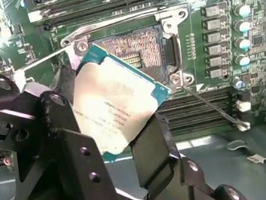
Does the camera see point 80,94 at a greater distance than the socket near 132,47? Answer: No
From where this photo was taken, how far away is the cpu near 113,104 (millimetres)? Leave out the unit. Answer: 144
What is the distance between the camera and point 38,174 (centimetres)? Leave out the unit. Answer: 9.0
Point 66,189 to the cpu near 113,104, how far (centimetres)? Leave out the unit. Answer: 7.4
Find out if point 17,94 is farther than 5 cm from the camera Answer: Yes
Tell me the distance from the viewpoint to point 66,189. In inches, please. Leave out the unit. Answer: 2.9
